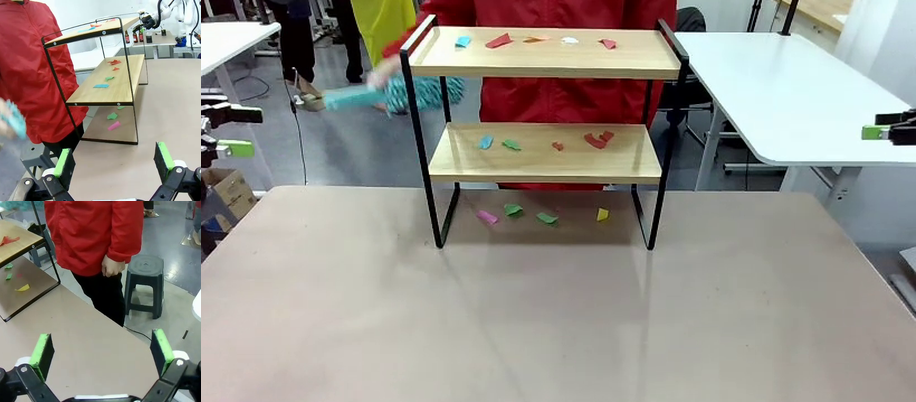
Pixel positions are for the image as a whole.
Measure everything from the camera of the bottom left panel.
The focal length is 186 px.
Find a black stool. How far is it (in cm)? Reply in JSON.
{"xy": [143, 270], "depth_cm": 128.0}
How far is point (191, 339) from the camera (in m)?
1.182
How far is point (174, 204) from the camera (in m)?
3.389
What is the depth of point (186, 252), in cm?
207.7
